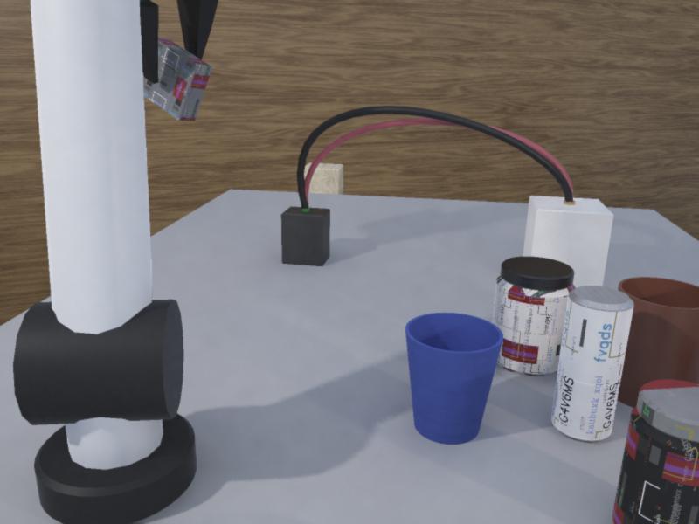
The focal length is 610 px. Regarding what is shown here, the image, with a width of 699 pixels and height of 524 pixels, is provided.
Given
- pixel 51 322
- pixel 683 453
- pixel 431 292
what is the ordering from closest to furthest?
1. pixel 683 453
2. pixel 51 322
3. pixel 431 292

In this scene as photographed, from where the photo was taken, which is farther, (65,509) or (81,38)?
(65,509)

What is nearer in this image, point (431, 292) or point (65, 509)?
point (65, 509)

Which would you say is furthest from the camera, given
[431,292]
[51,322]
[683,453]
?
[431,292]

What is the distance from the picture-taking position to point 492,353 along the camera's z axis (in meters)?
0.513

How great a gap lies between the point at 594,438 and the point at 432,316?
0.586 feet

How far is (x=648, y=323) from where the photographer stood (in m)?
0.579

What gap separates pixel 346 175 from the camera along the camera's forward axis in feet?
9.590

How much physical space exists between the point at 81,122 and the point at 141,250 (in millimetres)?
94

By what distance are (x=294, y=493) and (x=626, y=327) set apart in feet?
1.009

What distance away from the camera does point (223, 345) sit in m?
0.723

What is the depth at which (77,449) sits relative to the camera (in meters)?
0.448

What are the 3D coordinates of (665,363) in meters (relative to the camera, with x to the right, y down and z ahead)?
(0.300, 0.097, 0.581)

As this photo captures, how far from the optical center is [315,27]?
265.9 cm

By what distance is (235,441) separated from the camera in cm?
54.2

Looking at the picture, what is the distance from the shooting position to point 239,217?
4.312 ft

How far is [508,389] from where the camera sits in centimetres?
63.6

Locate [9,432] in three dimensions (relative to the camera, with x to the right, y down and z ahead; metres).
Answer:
(-0.305, 0.153, 0.548)

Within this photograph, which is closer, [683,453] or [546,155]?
[683,453]

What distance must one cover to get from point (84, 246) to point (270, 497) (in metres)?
0.234

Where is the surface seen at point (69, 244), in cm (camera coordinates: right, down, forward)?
(-18.8, -1.2, 41.1)

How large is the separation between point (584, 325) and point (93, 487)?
0.403 m

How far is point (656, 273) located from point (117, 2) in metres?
0.911
